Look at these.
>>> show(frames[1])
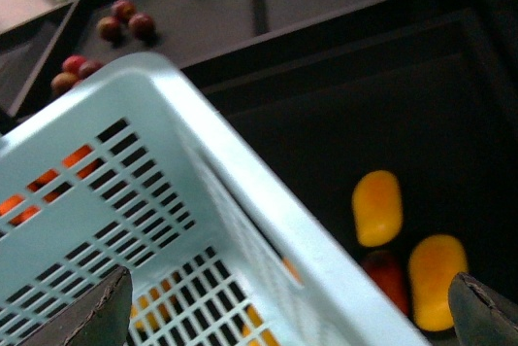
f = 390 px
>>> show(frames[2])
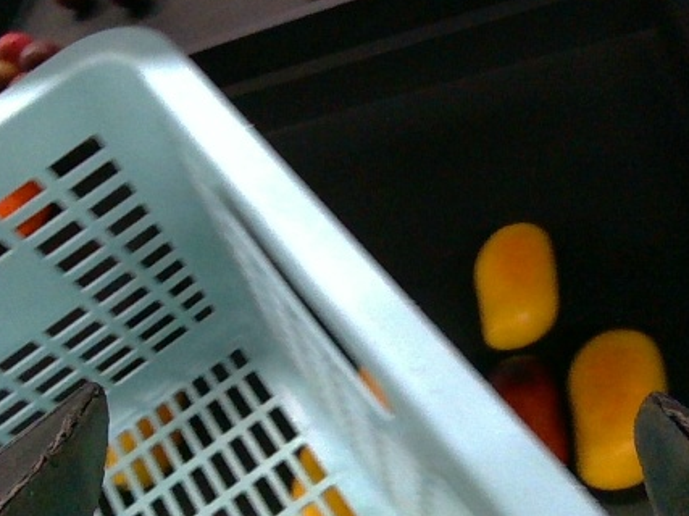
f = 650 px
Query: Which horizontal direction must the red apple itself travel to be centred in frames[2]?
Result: right
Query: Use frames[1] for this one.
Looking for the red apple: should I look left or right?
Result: left
